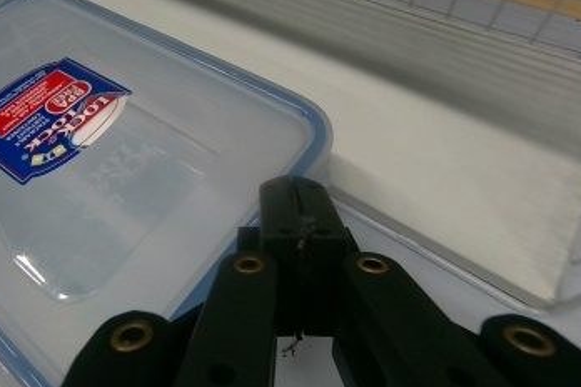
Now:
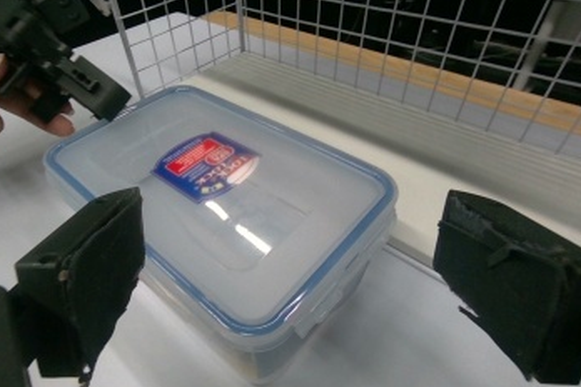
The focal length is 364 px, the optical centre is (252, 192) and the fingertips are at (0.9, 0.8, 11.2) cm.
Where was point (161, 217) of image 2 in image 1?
out of view
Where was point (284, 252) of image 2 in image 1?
[150, 260]
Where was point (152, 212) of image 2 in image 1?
out of view
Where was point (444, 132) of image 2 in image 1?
[394, 23]
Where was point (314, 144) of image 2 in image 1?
[216, 66]
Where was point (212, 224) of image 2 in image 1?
[41, 217]
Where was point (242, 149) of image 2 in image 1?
[104, 84]
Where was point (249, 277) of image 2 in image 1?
[94, 307]
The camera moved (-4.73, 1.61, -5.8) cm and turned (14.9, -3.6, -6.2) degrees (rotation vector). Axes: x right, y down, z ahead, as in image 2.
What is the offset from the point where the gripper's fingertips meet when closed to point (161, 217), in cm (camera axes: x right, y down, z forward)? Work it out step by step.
In image 1: out of view, so can't triangulate
Depth by eye ≈ 18.5 cm
Right of the camera = (x - centre x) × depth / focal length = (161 - 252) × 18.5 / 364 = -4.6 cm
Down from the camera = (y - centre y) × depth / focal length = (217 - 192) × 18.5 / 364 = 1.3 cm
Offset = (right, down, depth) - fingertips = (-4.6, 1.3, 18.5) - (0.9, 0.8, 11.2) = (-5.5, 0.5, 7.3) cm
Between the fingers? no
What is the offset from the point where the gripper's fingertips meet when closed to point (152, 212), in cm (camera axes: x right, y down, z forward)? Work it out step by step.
In image 1: out of view, so can't triangulate
Depth by eye ≈ 18.9 cm
Right of the camera = (x - centre x) × depth / focal length = (152 - 252) × 18.9 / 364 = -5.2 cm
Down from the camera = (y - centre y) × depth / focal length = (212 - 192) × 18.9 / 364 = 1.0 cm
Offset = (right, down, depth) - fingertips = (-5.2, 1.0, 18.9) - (0.9, 0.8, 11.2) = (-6.1, 0.2, 7.7) cm
Between the fingers? no
